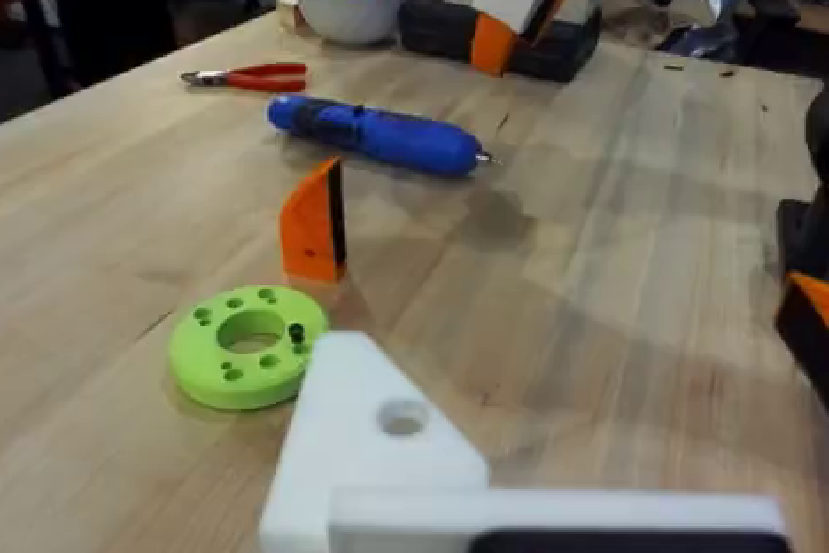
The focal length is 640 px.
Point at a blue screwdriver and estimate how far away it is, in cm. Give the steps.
Pixel: (374, 133)
Edges: (267, 112), (487, 159)
Size in pixels = √((487 − 267)² + (159 − 112)²) = 225 px
Actual size ≈ 21.5 cm
Depth = focal length × actual size ÷ size in pixels = 640 × 21.5 ÷ 225 = 61.2 cm
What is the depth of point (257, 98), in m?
0.696
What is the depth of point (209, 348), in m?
0.362
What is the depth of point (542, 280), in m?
0.467
